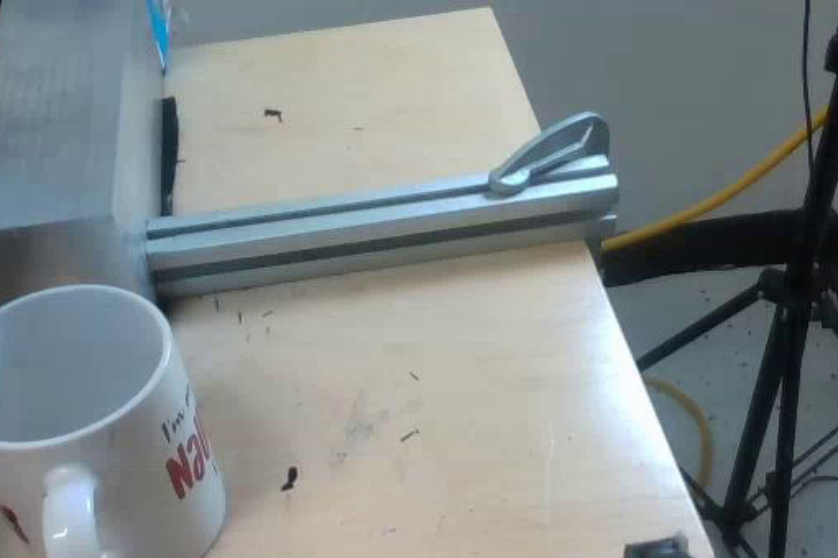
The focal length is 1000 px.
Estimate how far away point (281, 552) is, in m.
0.407
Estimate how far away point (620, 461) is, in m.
0.426
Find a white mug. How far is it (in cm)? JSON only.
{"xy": [64, 401], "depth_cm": 40.6}
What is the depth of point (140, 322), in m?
0.377
